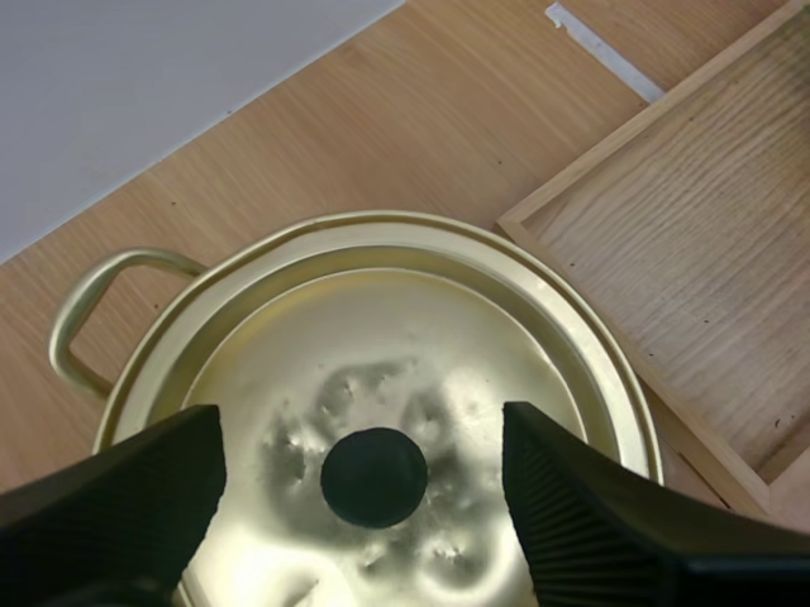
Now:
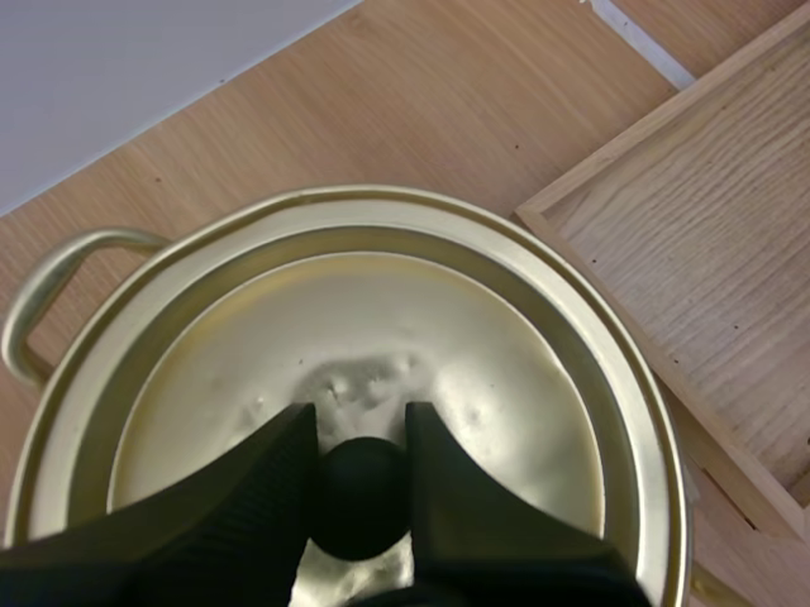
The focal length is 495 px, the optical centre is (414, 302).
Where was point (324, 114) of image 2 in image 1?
[322, 138]
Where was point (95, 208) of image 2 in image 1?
[118, 231]
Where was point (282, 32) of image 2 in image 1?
[283, 65]
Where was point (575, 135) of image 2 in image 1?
[553, 149]
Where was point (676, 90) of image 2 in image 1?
[646, 103]
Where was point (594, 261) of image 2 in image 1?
[572, 264]
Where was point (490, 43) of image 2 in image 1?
[473, 67]
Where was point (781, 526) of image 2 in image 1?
[749, 502]
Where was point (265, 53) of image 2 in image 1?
[267, 85]
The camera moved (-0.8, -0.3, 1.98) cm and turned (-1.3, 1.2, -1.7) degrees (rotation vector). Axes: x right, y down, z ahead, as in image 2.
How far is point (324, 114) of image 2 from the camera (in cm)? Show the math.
Same point in image 1: (322, 138)
Lens distortion: small
Without the rotation = (322, 138) rotated by (1.3, -1.2, 1.7) degrees = (316, 122)
Parallax in x = 316 - 324 = -8 px, too small to triangulate
Depth ~ 24.4 cm
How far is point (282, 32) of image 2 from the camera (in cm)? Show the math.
Same point in image 1: (283, 65)
Lens distortion: small
Without the rotation = (283, 65) rotated by (1.3, -1.2, 1.7) degrees = (278, 46)
Parallax in y = 46 - 32 = 14 px
Pixels from centre = 46 - 302 = -256 px
Depth = (focal length * move down - pixels from centre * move ahead) / parallax = (495 * (-0.3) - (-256) * 1.98) / 14 = (-148.5 - (-506.88)) / 14 = 358.38 / 14 = 25.6 cm
